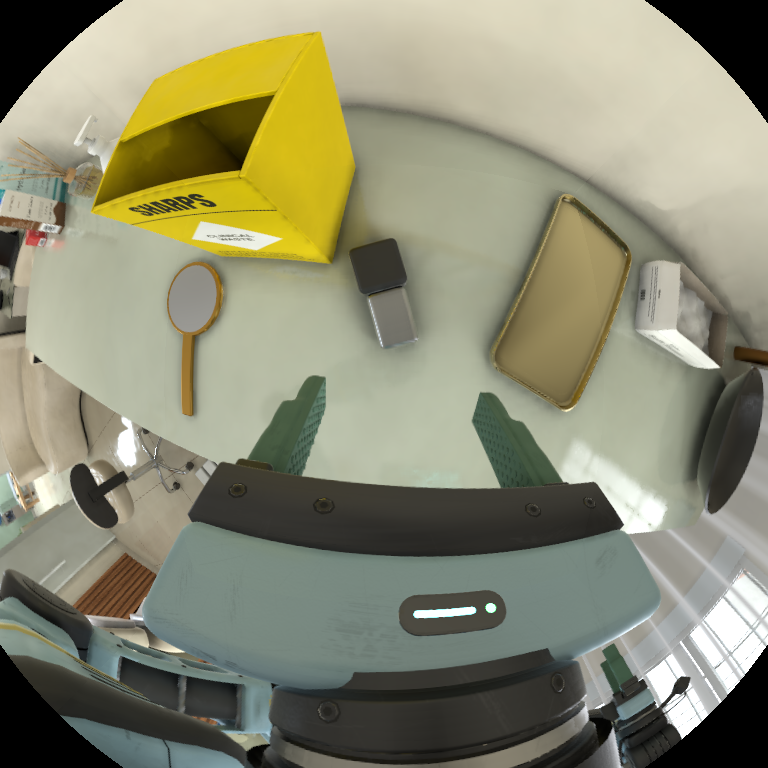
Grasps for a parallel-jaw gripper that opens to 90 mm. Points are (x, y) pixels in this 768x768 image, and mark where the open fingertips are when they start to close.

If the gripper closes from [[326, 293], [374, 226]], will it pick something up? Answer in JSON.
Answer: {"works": false, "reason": "slips"}

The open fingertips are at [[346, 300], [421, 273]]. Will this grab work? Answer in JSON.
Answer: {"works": true}

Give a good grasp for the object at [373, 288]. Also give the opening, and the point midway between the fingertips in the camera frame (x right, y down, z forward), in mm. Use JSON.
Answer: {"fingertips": [[353, 305], [417, 289]], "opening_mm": 69, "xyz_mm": [2, -92, 285]}

